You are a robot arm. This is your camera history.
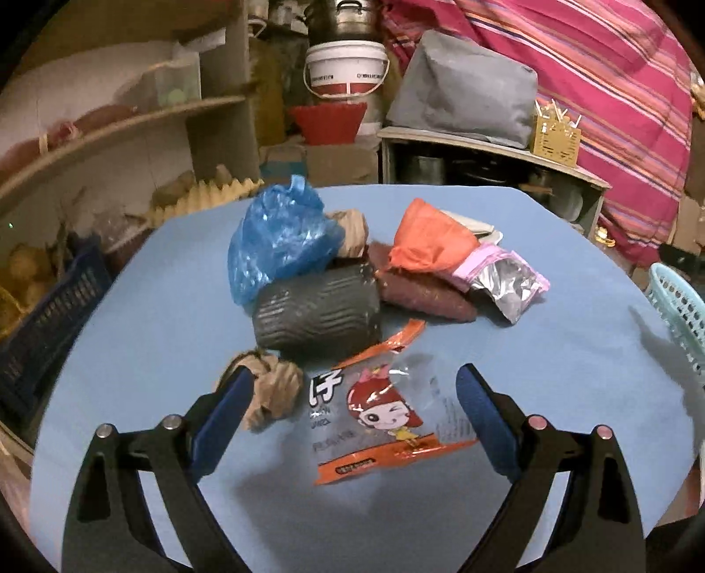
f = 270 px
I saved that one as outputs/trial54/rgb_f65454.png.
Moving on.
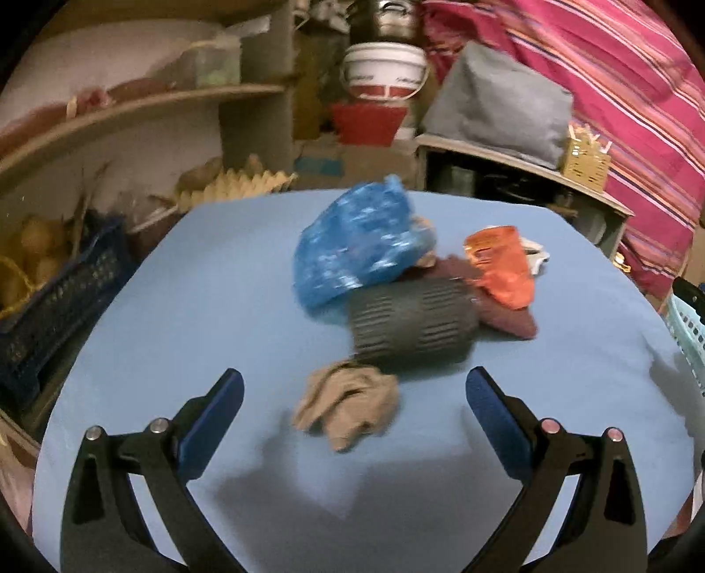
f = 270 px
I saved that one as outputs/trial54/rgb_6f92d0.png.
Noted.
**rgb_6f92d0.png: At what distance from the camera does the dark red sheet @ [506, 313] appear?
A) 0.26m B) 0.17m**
B)

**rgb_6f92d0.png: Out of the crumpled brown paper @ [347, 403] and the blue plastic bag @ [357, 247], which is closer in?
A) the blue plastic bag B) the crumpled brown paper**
B)

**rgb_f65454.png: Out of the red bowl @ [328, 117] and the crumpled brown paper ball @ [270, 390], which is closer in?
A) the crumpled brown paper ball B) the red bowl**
A)

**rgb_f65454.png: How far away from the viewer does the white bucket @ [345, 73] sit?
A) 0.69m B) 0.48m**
A)

